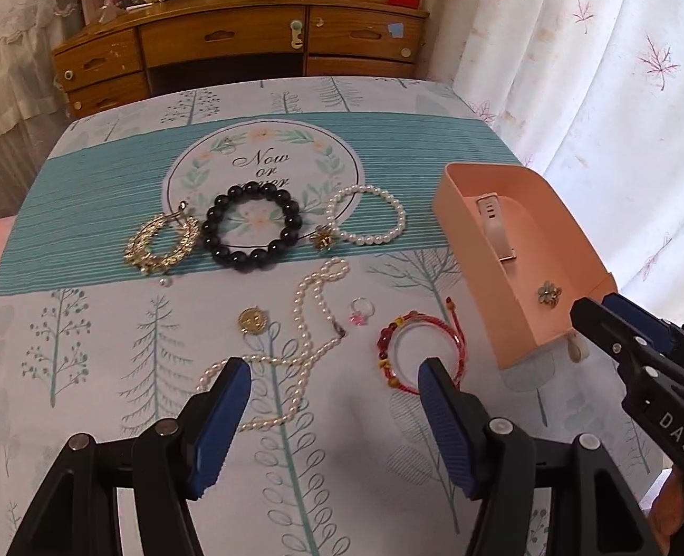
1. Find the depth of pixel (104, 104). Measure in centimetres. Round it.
approximately 74 cm
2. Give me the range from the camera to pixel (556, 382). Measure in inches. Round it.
approximately 8 in
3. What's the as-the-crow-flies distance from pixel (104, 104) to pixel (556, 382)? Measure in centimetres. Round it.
approximately 129 cm
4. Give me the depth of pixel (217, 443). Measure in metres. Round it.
approximately 0.08 m
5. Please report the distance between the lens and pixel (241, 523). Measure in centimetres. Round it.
approximately 15 cm
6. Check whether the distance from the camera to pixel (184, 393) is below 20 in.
yes
